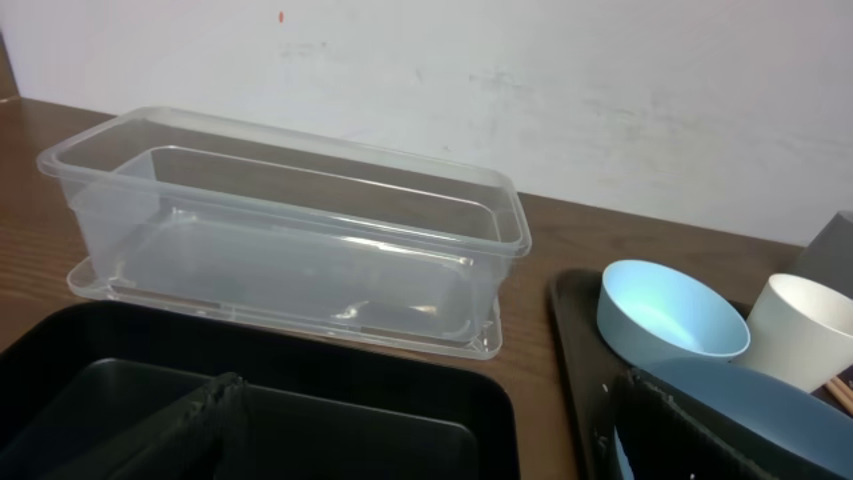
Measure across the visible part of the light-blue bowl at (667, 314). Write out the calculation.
Real span ≈ 11.5 cm
Edge pixels: (596, 312), (737, 312)
Span in pixels = 737 − 596 = 141 px
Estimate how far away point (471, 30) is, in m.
0.525
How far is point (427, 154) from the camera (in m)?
0.605
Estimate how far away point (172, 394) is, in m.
0.261
